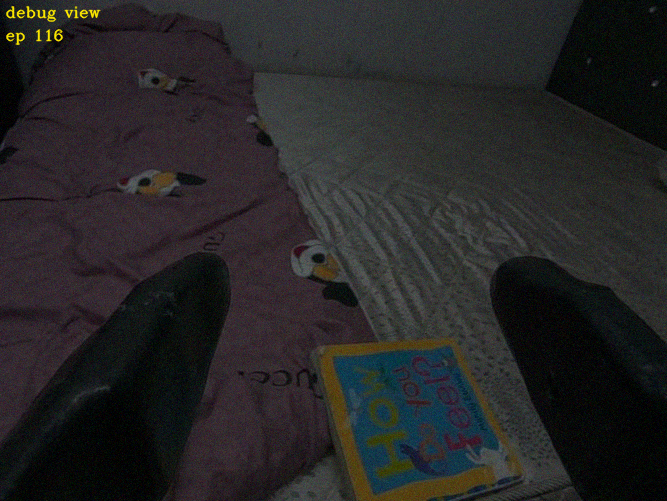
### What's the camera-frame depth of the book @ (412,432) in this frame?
41.4 centimetres from the camera.

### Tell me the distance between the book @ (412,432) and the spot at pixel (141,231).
My estimate is 44.6 centimetres.

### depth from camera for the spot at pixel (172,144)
82.7 centimetres from the camera.

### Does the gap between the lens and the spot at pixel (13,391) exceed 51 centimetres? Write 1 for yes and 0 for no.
0

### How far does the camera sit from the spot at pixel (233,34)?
Around 130.2 centimetres.

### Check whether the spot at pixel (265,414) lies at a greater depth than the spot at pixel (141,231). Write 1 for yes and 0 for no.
0

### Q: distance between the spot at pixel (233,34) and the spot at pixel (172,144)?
Roughly 65.9 centimetres.

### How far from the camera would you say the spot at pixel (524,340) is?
Estimated at 8.8 centimetres.

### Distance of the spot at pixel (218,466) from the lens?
Roughly 32.3 centimetres from the viewpoint.

